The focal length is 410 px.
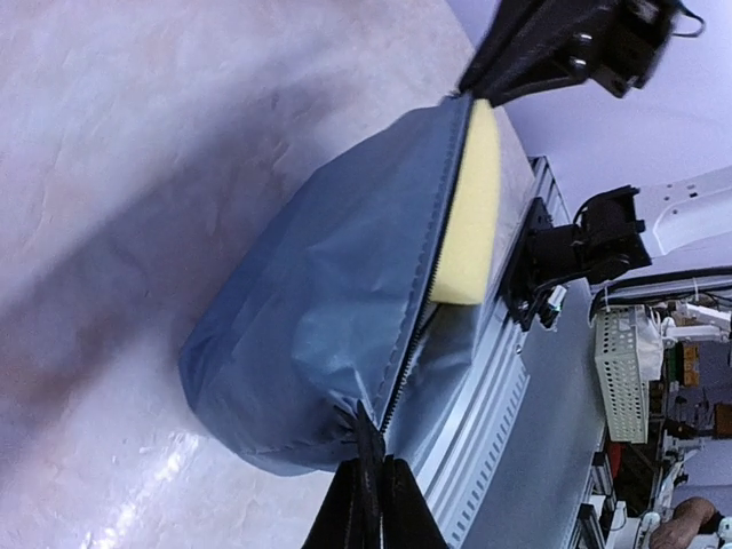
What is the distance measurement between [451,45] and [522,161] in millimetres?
186

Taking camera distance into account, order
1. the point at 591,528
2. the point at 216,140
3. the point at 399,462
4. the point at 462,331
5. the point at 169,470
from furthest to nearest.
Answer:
1. the point at 591,528
2. the point at 216,140
3. the point at 169,470
4. the point at 462,331
5. the point at 399,462

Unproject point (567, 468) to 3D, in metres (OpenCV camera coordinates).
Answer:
(0.307, 0.296, 0.519)

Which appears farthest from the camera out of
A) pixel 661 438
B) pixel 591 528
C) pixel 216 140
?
pixel 661 438

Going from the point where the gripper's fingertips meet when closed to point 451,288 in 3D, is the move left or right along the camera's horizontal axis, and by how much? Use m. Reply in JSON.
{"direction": "right", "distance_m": 0.025}

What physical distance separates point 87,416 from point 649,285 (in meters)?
0.78

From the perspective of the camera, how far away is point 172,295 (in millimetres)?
171

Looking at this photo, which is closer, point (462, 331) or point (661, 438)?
point (462, 331)

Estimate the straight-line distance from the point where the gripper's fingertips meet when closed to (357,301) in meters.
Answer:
0.05

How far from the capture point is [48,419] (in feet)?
0.40

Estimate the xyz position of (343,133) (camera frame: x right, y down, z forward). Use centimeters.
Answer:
(-1.6, -9.7, 26.6)

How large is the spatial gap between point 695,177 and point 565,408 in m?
0.36

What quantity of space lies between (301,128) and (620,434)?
33.58 inches

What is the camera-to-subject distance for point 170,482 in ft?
0.51

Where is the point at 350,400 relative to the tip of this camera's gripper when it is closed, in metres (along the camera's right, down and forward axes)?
(-0.005, -0.020, 0.001)

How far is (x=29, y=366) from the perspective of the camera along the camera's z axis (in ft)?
0.39

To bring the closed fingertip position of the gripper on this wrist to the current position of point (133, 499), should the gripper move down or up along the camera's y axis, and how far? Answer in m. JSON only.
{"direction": "down", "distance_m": 0.049}

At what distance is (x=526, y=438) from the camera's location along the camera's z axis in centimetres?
41.0

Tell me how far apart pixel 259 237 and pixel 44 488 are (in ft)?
0.54

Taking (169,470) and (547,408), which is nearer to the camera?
(169,470)

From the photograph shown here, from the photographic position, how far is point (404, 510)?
0.224ft

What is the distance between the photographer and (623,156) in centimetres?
51.5

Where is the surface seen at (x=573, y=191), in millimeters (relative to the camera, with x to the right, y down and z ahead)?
(343, -139, 603)

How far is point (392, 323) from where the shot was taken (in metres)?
0.10

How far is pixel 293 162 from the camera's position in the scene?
0.23 m

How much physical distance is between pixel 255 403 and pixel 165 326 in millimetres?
77

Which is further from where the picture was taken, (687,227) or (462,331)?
(687,227)
